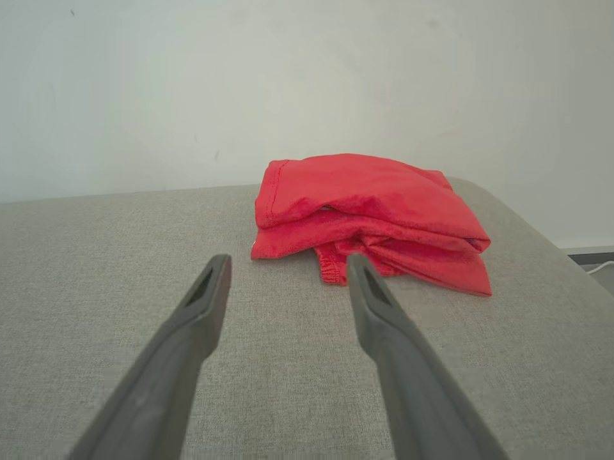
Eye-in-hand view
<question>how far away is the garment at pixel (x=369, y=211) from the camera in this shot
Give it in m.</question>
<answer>0.272 meters from the camera.</answer>
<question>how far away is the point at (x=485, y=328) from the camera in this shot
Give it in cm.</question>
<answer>Its depth is about 25.3 centimeters.</answer>
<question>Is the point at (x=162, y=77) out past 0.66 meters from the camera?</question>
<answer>nope</answer>
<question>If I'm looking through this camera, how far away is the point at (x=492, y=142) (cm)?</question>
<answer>61.4 centimeters.</answer>
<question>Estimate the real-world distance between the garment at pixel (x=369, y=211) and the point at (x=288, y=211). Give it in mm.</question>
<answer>They're about 71 millimeters apart.</answer>
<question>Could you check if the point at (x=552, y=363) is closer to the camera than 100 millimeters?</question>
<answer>nope</answer>
